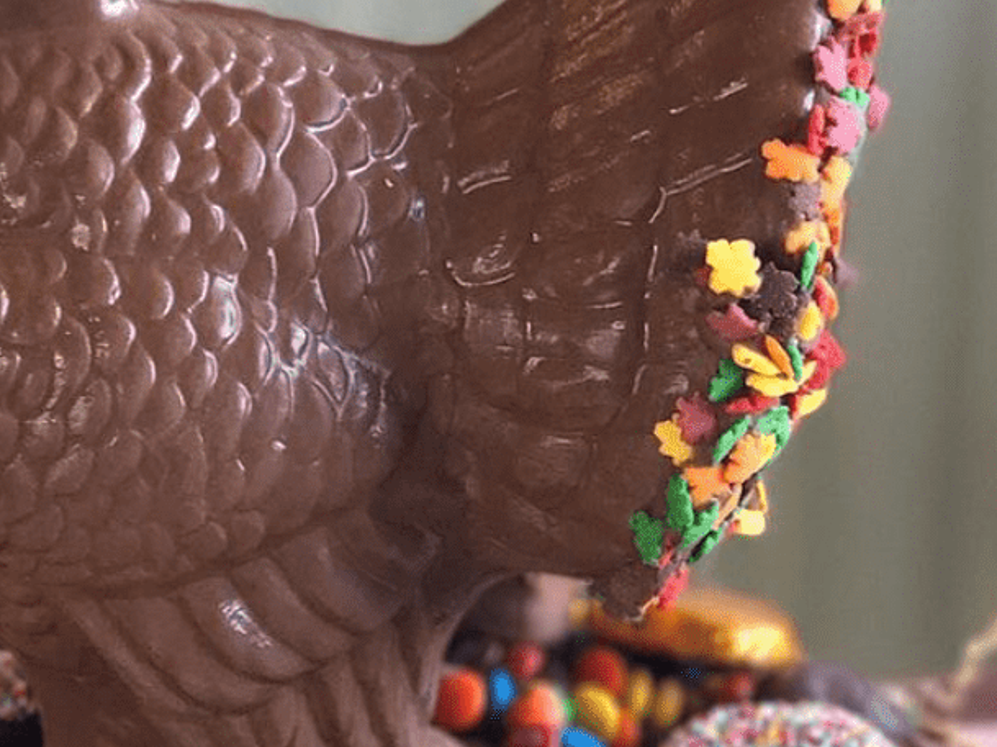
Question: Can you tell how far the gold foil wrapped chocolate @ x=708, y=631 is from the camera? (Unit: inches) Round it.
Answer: ~20in

